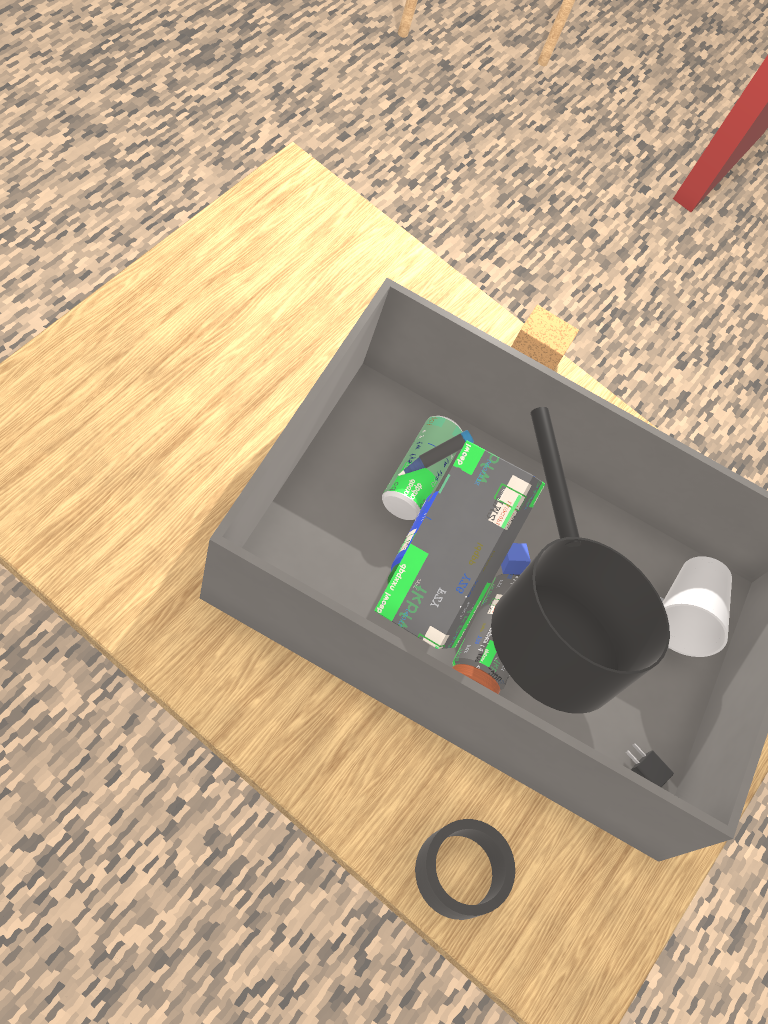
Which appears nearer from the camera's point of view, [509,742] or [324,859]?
[509,742]

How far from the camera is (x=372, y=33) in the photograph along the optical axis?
276.1 centimetres

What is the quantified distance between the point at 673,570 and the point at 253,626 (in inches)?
21.46

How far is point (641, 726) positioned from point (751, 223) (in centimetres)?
189.5

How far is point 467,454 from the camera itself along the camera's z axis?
110.4 cm

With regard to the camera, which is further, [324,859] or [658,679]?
[324,859]

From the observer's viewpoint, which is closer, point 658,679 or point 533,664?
point 533,664

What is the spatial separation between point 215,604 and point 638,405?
1.48 m

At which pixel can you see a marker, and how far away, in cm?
[439, 452], 128.8 cm

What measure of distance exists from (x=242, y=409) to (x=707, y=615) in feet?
2.07

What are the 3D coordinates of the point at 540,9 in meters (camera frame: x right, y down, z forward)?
(0.427, -1.372, 2.939)

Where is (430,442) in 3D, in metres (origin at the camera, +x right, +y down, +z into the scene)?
(0.057, -0.085, 1.322)

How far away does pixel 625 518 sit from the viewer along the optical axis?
1.40 meters

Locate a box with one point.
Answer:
[545, 337]

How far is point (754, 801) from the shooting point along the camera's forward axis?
2.09 metres

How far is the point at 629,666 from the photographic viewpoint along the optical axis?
1.20 m

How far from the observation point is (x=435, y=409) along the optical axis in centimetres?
140.7

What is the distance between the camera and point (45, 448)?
4.169ft

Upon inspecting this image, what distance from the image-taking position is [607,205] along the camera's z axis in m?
2.68
